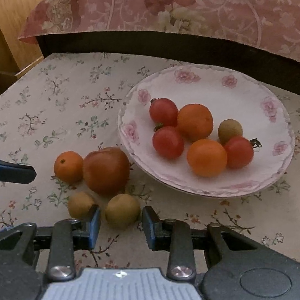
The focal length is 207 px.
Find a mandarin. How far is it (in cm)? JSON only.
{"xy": [68, 166], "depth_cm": 19.4}
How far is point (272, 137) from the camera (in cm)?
16.9
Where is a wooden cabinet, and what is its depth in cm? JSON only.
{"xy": [7, 20], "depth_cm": 56.8}
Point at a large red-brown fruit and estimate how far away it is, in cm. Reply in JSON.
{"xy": [106, 169], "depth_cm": 16.9}
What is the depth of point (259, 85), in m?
0.193
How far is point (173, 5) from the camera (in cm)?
23.3
